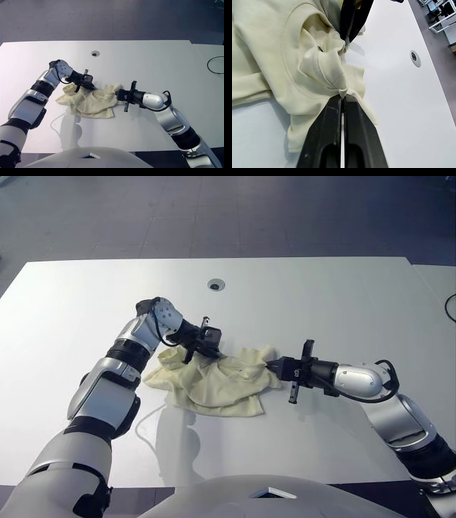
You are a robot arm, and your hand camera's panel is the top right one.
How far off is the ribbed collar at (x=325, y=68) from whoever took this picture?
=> Maybe 10.3 cm.
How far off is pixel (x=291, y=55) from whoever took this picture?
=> Maybe 11.0 cm.
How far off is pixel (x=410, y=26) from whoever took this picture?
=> Maybe 40.0 cm.
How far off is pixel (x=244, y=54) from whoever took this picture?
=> Maybe 10.1 cm.
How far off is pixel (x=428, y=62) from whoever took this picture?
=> Maybe 39.1 cm.
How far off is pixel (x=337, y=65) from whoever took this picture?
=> Maybe 10.3 cm.
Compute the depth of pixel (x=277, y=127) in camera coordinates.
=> Approximately 10.8 cm.
